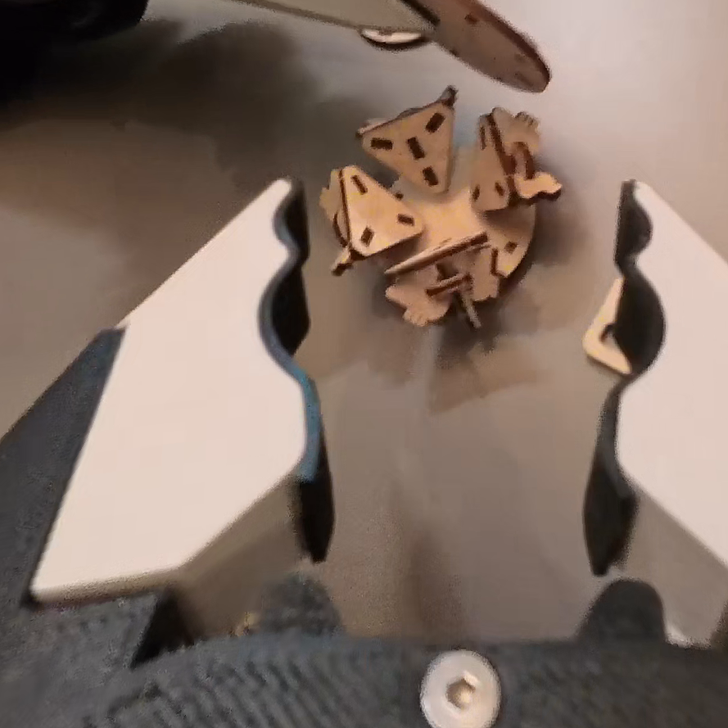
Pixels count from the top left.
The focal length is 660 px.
Query: How far from the camera would you say the spot at pixel (x=689, y=621) is?
Result: The depth is 0.071 m.
Query: Determine the distance from the spot at pixel (x=235, y=343) to the spot at pixel (x=273, y=286).
Result: Straight line: 0.012 m.
Query: Estimate the camera's range to the spot at pixel (x=132, y=679).
Result: Roughly 0.060 m.
Query: So how far is the spot at pixel (x=159, y=224) from the spot at pixel (x=689, y=621)?
Result: Around 0.236 m.
